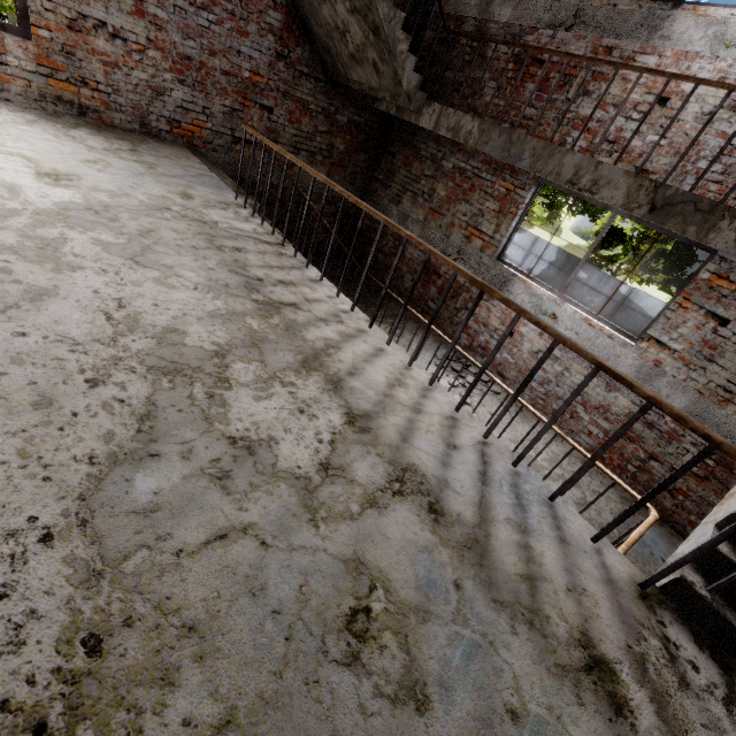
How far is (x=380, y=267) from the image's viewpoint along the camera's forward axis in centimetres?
859

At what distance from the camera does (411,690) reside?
3.89 ft

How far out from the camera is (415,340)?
23.1 feet

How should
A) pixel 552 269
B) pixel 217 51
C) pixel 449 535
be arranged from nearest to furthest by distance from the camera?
1. pixel 449 535
2. pixel 217 51
3. pixel 552 269

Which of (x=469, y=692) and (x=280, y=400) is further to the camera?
(x=280, y=400)

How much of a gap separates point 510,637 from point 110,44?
732 cm

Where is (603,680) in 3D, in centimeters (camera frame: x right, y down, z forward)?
(91, 120, 142)

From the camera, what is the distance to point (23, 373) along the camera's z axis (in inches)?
63.9

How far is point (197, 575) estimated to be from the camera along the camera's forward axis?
1236mm

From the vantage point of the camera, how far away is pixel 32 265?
2.23 meters

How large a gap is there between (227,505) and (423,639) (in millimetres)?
883

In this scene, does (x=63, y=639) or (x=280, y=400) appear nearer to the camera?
(x=63, y=639)

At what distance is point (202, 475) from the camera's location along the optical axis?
1527mm

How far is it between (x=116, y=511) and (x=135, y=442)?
0.32m

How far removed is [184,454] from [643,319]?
2224 centimetres

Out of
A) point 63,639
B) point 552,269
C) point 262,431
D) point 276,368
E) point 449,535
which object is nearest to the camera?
point 63,639

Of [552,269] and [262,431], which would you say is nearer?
[262,431]

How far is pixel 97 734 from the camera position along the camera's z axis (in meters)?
0.90

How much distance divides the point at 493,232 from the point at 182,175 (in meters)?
4.88

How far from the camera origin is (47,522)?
1211 millimetres

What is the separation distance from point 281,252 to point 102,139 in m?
3.17

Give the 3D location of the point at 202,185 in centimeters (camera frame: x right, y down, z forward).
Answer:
(-205, -226, 457)

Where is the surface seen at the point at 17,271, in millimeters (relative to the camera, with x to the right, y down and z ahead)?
(-2033, -558, 2137)
